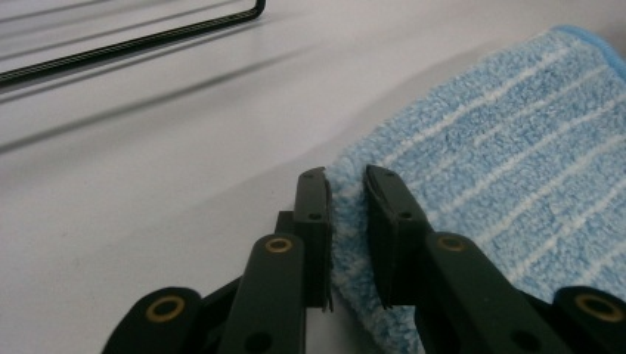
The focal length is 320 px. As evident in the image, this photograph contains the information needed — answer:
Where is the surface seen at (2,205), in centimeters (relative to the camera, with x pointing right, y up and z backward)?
(-9.6, -0.9, -9.8)

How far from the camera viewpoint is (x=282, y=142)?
125 millimetres

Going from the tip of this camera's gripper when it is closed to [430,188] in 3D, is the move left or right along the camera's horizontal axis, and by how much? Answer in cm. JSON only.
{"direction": "right", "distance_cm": 2.6}

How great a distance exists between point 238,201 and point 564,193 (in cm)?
10.9

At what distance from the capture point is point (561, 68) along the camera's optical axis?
11.9 centimetres

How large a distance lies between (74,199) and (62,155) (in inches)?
0.68

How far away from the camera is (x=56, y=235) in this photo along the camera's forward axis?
0.319 feet

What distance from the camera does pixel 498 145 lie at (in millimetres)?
105

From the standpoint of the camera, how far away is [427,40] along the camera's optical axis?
0.165 metres

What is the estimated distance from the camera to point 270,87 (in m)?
0.135

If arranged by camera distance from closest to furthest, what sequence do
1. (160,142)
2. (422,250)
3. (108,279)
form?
(422,250), (108,279), (160,142)

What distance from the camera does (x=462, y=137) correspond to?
103mm

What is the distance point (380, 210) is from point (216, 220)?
5.7cm

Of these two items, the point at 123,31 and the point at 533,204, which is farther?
the point at 123,31

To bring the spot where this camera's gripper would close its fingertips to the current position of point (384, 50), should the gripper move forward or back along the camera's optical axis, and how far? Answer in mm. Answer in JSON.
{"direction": "forward", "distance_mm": 43}

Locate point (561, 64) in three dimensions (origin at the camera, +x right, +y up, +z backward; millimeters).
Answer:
(93, 42, -119)

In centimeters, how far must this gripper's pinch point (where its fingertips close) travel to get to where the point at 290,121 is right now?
3.9

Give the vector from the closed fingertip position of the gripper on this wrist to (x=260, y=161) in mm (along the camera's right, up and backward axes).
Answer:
(-29, 13, -6)

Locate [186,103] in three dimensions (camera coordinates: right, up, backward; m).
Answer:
(-0.049, 0.029, -0.124)

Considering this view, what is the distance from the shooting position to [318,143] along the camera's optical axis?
0.127 m

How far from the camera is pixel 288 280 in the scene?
0.057 meters

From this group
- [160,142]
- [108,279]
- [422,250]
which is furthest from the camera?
[160,142]

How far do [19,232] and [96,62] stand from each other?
0.068 metres

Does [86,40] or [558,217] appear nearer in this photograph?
[558,217]

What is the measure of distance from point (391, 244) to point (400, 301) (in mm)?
15

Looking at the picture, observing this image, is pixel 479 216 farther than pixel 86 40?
No

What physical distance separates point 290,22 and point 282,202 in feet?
0.300
